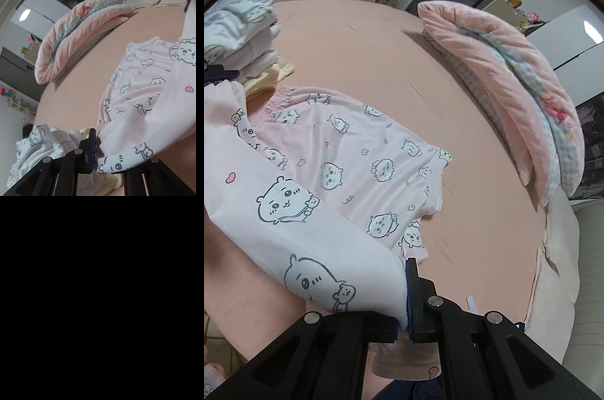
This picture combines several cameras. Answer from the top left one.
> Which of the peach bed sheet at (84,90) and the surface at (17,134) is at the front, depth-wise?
peach bed sheet at (84,90)
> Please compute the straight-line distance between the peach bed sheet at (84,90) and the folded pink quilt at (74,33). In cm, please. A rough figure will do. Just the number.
44
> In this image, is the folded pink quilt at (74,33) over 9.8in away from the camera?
yep
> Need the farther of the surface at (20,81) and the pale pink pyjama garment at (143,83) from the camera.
surface at (20,81)
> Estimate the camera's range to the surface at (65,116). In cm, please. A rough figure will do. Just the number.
46
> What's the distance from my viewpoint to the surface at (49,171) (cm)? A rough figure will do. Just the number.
5
